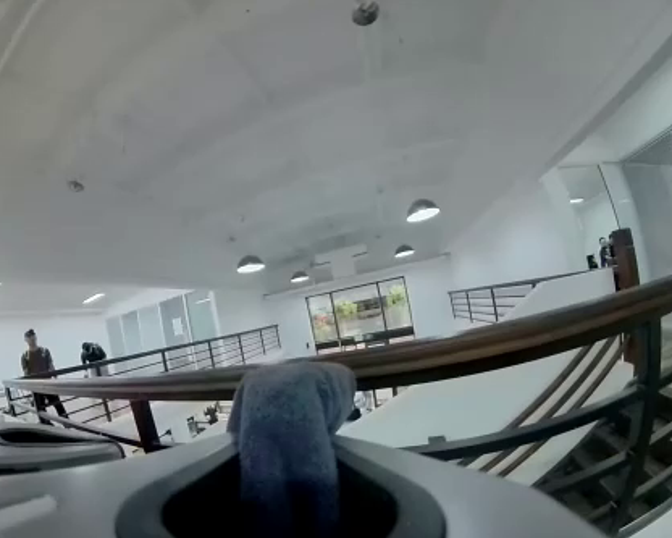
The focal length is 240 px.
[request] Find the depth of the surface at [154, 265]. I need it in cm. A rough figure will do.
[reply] 359 cm.
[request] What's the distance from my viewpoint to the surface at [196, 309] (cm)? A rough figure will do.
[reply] 548 cm.
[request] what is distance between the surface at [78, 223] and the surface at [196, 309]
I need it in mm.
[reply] 3744 mm.
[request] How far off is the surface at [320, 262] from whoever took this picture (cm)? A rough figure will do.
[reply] 652 cm.
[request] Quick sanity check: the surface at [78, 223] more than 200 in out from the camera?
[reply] No.
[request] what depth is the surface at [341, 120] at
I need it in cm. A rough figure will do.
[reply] 320 cm.
